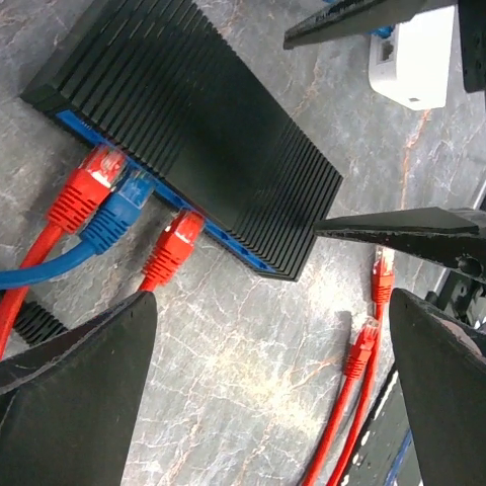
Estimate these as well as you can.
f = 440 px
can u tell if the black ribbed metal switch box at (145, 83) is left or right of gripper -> left
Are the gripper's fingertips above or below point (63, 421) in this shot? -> above
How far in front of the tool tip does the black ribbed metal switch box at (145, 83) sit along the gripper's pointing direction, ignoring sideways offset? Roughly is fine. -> 7 cm
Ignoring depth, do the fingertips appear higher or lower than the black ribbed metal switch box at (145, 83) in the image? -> lower
